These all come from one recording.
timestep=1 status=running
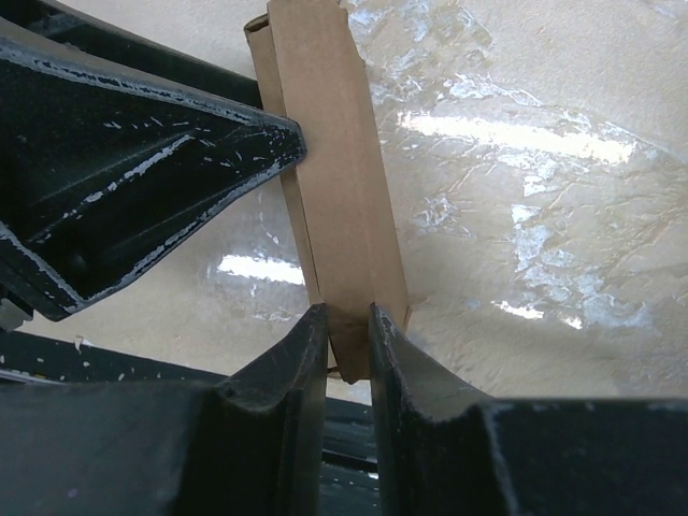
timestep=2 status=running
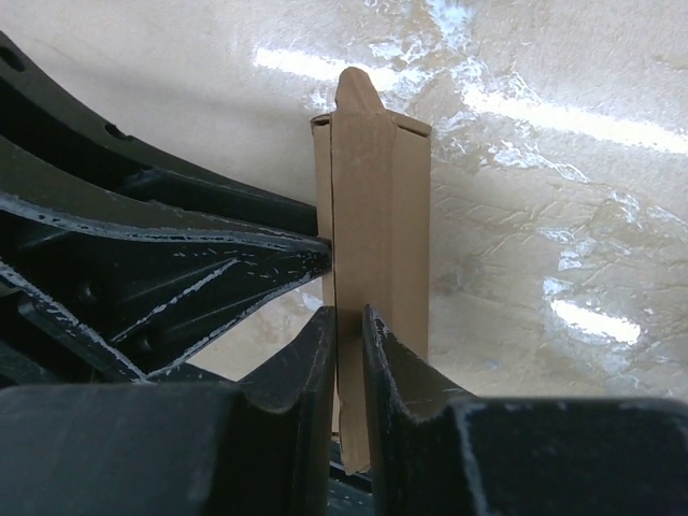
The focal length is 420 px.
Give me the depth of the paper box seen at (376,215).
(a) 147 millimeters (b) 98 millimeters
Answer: a
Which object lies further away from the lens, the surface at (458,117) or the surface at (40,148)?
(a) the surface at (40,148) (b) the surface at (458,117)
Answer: b
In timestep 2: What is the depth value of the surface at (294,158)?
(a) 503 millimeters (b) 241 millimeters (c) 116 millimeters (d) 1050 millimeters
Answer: b
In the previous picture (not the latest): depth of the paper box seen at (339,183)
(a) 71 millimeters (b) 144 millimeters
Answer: b
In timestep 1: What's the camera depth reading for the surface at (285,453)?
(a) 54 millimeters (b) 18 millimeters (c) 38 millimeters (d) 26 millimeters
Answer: a
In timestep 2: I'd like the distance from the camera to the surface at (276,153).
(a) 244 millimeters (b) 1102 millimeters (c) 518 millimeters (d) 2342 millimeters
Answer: a
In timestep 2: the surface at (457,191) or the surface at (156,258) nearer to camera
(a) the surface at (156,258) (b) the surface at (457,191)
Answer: a
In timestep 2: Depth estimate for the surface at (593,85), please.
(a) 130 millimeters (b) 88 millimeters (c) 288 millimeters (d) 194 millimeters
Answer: d
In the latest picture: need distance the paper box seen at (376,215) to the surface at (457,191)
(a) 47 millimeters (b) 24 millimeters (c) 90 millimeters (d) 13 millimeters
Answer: c
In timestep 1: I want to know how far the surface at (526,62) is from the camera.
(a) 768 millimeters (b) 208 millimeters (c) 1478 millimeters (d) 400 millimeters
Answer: b
